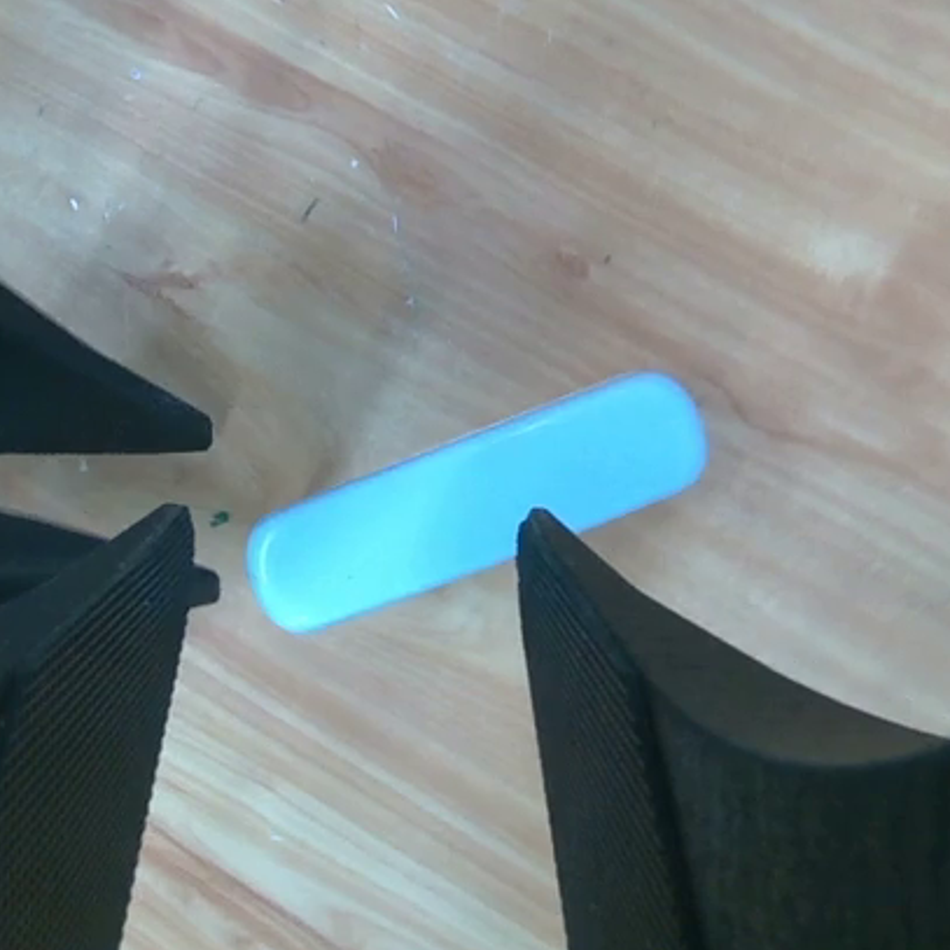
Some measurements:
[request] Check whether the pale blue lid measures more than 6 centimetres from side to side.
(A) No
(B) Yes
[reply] (A)
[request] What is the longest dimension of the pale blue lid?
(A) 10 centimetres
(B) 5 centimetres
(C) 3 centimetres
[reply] (A)
